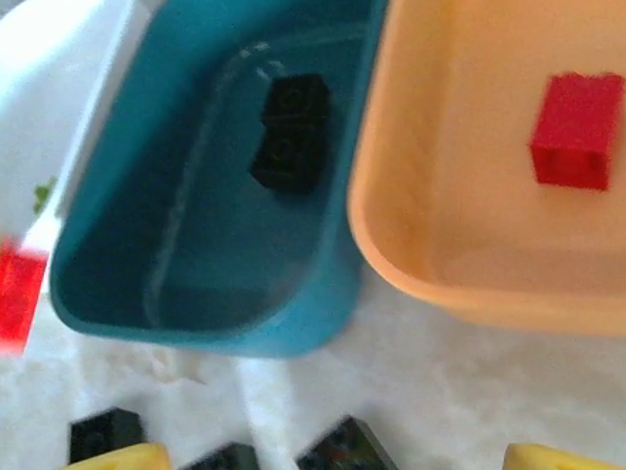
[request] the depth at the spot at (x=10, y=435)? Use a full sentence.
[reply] The spot at (x=10, y=435) lies at roughly 34.4 centimetres from the camera.
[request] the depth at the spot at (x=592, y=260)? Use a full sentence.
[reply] The spot at (x=592, y=260) lies at roughly 23.5 centimetres from the camera.
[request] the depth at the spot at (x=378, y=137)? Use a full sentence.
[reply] The spot at (x=378, y=137) lies at roughly 24.1 centimetres from the camera.
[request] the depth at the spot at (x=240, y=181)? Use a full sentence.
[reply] The spot at (x=240, y=181) lies at roughly 35.2 centimetres from the camera.
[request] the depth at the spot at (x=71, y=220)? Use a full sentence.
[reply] The spot at (x=71, y=220) lies at roughly 30.3 centimetres from the camera.
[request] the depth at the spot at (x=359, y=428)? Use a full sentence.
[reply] The spot at (x=359, y=428) lies at roughly 22.9 centimetres from the camera.
